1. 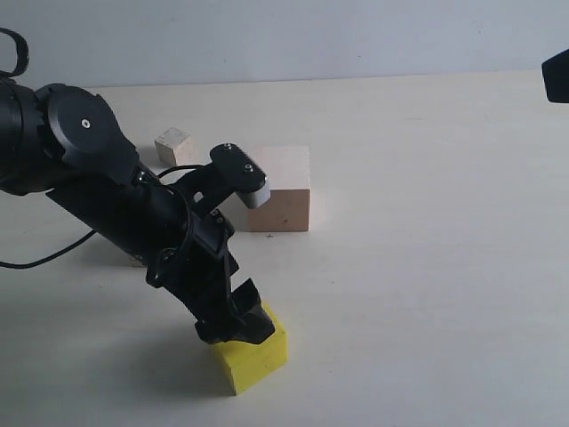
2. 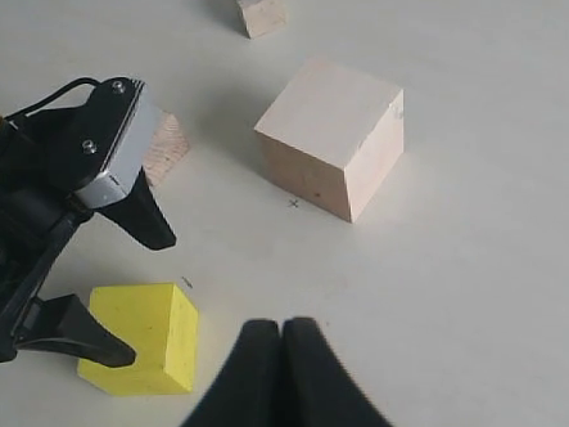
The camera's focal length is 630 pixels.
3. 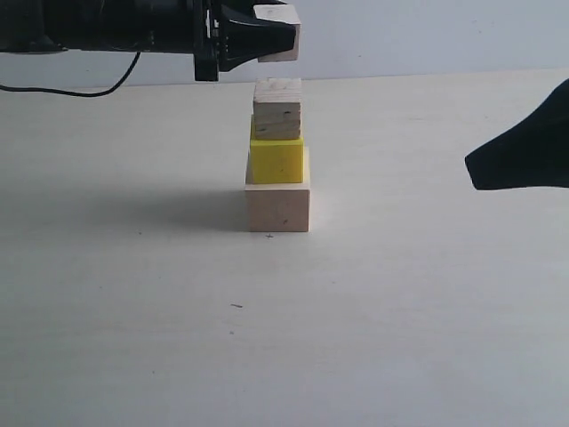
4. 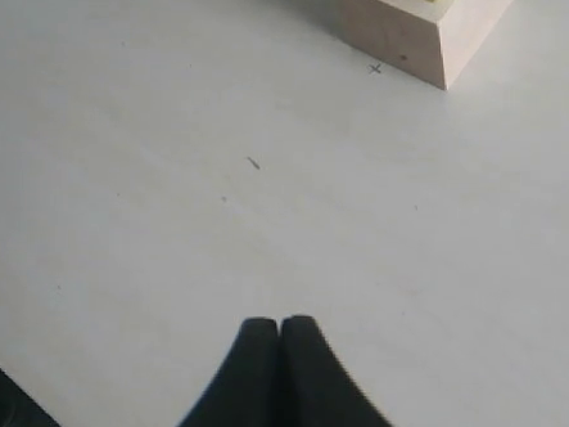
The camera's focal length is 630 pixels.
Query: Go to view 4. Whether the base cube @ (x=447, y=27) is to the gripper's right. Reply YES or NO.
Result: YES
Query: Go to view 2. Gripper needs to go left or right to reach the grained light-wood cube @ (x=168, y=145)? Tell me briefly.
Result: Left, judging by the image.
